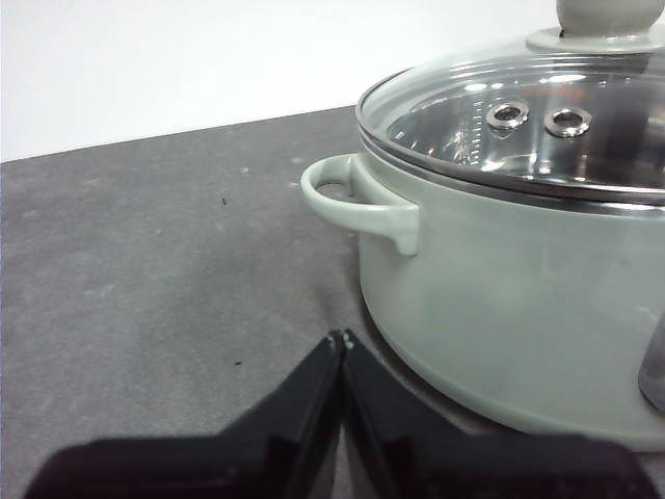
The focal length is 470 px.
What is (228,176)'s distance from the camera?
0.569m

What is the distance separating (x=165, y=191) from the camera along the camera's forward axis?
1.793 ft

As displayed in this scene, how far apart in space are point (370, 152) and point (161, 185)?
40.5cm

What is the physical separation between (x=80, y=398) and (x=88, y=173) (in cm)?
41.5

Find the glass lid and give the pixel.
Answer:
(539, 114)

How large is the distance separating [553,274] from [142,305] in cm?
30.2

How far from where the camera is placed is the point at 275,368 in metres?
0.299

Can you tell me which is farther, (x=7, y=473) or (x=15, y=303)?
(x=15, y=303)

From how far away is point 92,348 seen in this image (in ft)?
1.079

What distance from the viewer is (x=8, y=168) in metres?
0.662

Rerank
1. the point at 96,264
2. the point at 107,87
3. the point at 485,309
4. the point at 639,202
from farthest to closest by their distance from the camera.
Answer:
the point at 107,87 → the point at 96,264 → the point at 485,309 → the point at 639,202

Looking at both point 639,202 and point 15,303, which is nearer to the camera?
point 639,202

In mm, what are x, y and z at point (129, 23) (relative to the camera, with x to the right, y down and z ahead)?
(-287, -309, 646)

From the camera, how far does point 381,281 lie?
257mm

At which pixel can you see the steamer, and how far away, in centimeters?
(521, 301), 18.8 centimeters

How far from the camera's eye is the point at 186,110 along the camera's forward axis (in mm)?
724

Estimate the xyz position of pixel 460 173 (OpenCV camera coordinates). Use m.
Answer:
(0.046, -0.029, 0.179)

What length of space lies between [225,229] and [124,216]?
126mm

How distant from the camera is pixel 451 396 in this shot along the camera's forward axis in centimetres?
24.9
